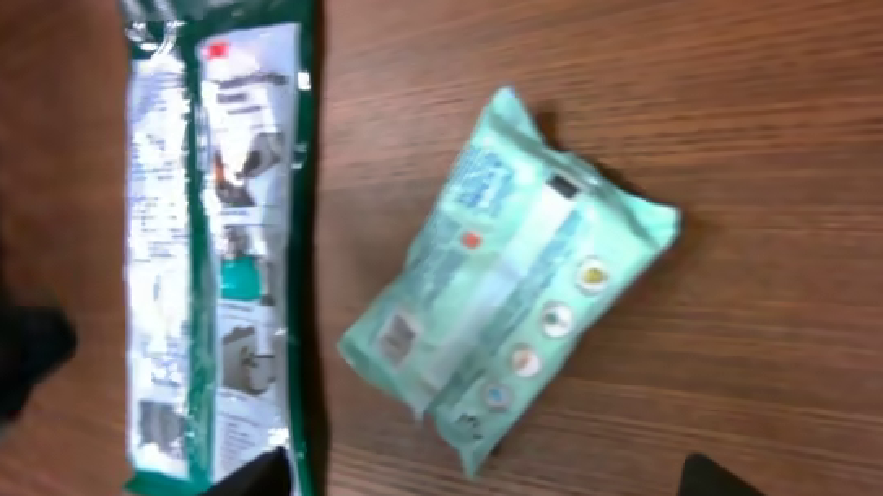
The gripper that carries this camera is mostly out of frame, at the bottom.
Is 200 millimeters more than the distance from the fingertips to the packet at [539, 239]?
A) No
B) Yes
B
